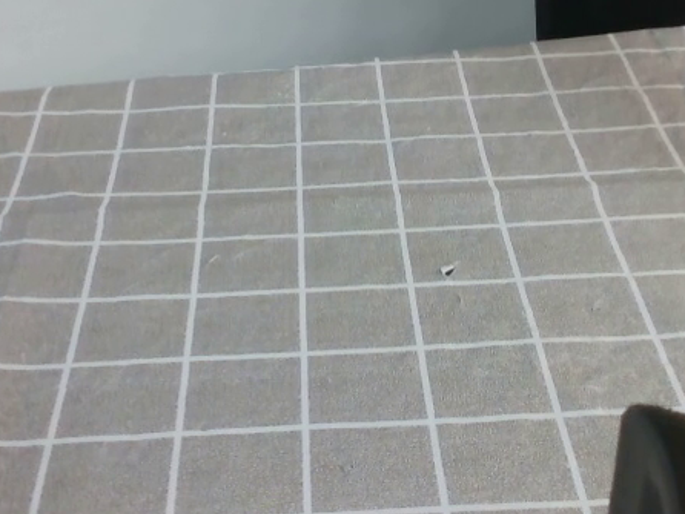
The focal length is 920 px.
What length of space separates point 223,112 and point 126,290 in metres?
0.18

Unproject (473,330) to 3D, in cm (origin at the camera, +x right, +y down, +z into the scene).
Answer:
(6.2, 3.5, 44.1)

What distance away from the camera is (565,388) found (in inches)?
16.17

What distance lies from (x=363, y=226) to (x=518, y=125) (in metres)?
0.14

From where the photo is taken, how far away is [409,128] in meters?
0.58

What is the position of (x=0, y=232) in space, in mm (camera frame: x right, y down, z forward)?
(-191, -14, 518)

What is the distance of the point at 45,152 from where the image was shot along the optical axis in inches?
22.85

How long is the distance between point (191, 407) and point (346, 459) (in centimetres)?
7.6

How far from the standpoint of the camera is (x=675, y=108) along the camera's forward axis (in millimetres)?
582

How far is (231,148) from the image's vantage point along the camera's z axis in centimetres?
57.4

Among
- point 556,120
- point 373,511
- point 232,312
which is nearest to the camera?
point 373,511

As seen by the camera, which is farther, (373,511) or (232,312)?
(232,312)

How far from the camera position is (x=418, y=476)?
0.38 metres

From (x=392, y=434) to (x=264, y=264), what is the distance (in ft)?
0.43

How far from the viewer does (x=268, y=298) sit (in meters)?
0.47

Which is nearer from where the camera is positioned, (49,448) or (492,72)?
(49,448)

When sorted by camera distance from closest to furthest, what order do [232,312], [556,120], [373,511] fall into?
1. [373,511]
2. [232,312]
3. [556,120]

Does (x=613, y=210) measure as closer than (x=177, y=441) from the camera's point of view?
No

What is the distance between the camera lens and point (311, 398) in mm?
413

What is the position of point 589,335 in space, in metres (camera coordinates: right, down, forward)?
(0.115, 0.037, 0.435)

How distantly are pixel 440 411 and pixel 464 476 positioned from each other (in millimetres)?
35

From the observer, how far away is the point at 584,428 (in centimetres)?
39.4

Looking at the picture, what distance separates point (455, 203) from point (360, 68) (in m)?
0.17
